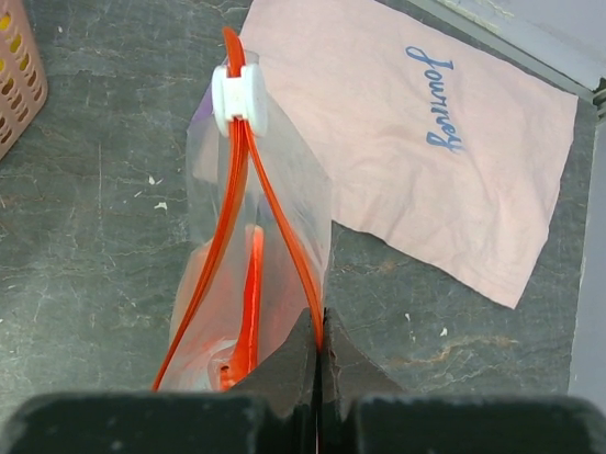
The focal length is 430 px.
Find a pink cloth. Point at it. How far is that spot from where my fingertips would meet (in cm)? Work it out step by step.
Where the fingertips would meet: pixel (319, 313), depth ≈ 14.9 cm
Pink cloth: pixel (440, 145), depth ≈ 47.3 cm
Ahead = object depth - fingertip depth = 47.3 - 14.9 = 32.4 cm
Right of the fingertips ≈ 13.0 cm
Down from the fingertips ≈ -14.9 cm
Straight-line distance = √(ahead² + right² + down²) = √(32.4² + 13.0² + (-14.9)²) = 38.0 cm
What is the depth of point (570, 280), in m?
0.536
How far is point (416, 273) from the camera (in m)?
0.463
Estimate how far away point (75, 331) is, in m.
0.349
